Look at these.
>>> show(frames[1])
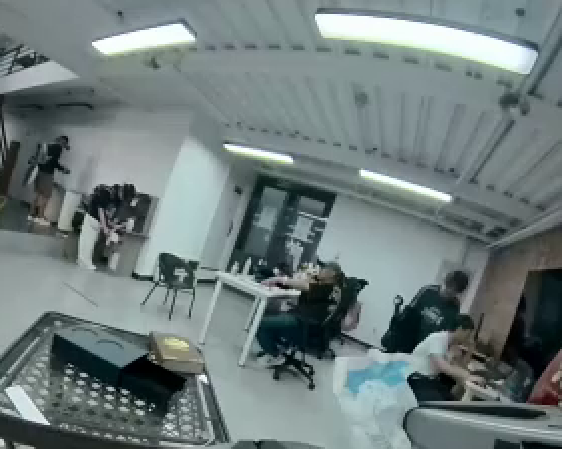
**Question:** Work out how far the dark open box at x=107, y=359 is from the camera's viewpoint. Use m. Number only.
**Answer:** 0.65

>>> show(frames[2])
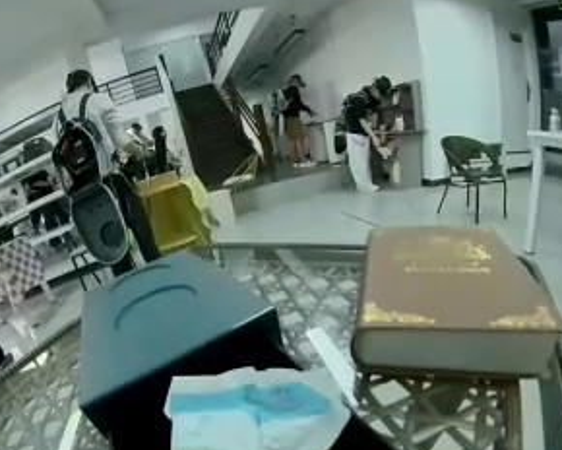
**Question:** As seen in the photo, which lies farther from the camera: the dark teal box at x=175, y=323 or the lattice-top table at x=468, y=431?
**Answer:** dark teal box

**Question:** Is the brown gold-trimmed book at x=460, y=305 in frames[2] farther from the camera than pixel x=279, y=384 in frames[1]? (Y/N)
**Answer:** N

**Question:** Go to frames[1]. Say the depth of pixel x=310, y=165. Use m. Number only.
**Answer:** 5.03

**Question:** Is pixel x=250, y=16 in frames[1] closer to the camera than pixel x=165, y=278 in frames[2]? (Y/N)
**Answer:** N

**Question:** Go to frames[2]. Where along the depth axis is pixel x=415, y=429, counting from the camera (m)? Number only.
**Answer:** 0.16

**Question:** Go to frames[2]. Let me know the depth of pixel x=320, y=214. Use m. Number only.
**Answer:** 3.27

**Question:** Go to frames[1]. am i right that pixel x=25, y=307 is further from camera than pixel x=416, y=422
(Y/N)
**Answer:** Y

